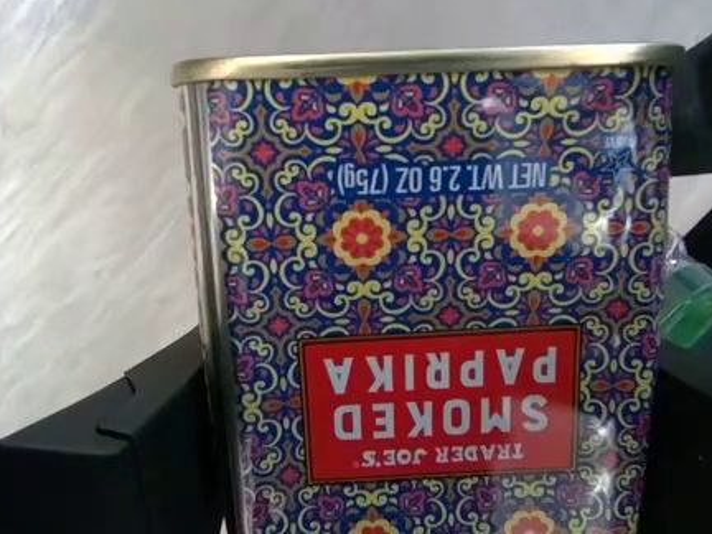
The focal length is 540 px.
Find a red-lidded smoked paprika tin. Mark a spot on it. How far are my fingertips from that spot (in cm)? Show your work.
Where the fingertips would meet: pixel (410, 337), depth ≈ 11.0 cm
Red-lidded smoked paprika tin: pixel (430, 272), depth ≈ 7.6 cm
Ahead = object depth - fingertip depth = 7.6 - 11.0 = -3.4 cm
Right of the fingertips ≈ 0.0 cm
Down from the fingertips ≈ -1.5 cm
Distance = √(ahead² + right² + down²) = √((-3.4)² + 0.0² + (-1.5)²) = 3.7 cm
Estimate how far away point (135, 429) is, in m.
0.060
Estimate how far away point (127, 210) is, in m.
0.216
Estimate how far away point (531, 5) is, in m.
0.261
